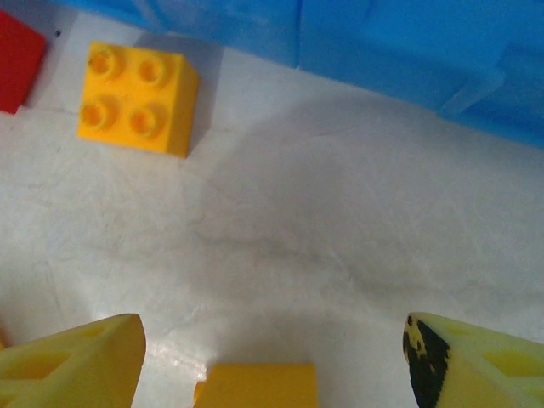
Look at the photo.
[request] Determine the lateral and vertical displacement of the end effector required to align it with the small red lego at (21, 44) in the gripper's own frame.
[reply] 3.4 inches to the left / 2.8 inches up
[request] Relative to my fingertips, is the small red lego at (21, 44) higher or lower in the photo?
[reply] higher
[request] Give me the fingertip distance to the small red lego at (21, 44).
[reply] 5.0 inches
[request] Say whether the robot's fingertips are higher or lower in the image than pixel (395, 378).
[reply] higher
